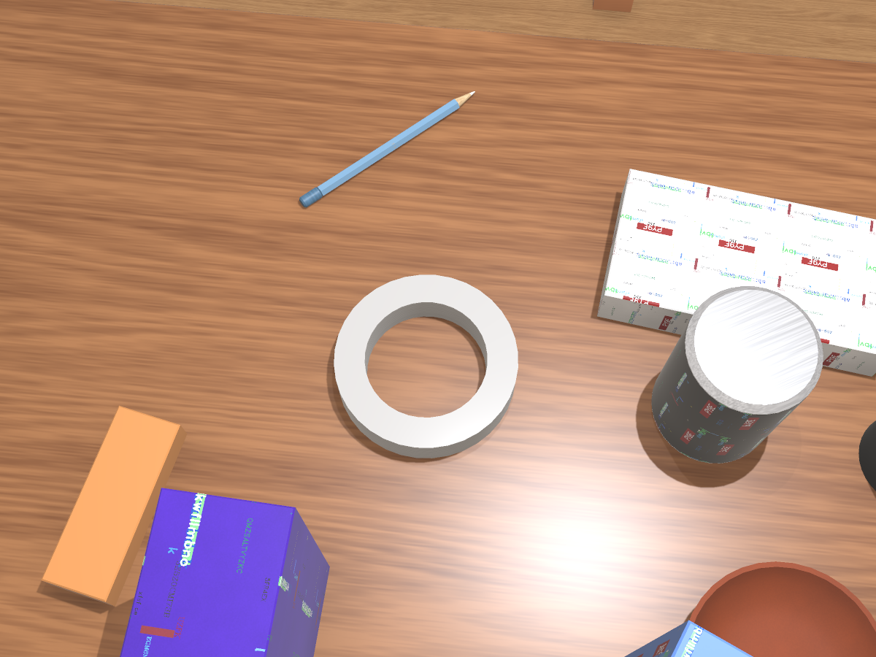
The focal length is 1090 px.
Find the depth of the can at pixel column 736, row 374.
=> 577mm
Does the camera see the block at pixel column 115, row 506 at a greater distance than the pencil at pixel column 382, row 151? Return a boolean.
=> false
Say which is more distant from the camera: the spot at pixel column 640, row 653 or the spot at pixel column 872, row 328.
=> the spot at pixel column 872, row 328
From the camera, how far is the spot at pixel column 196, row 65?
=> 781mm
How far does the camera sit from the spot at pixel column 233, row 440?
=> 678mm
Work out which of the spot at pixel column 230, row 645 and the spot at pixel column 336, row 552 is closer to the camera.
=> the spot at pixel column 230, row 645
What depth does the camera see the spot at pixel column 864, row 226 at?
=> 691mm
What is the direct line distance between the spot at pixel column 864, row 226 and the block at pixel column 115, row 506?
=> 494mm
